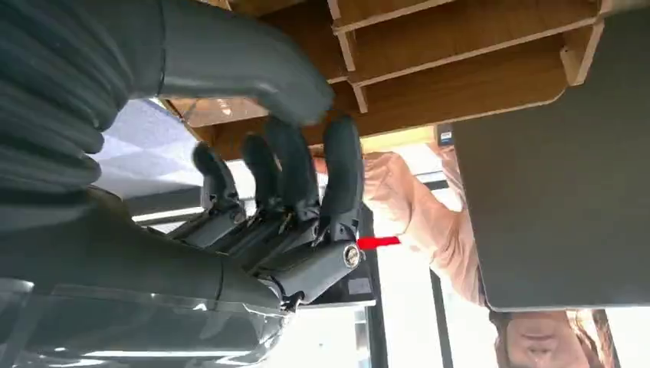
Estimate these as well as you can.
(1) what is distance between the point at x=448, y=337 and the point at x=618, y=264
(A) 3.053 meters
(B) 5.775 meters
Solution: A
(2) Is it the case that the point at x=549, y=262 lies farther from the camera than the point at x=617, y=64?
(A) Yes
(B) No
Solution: B
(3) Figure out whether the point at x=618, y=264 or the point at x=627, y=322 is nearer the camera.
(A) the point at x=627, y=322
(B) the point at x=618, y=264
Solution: B
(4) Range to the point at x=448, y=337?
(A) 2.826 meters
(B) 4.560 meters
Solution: A
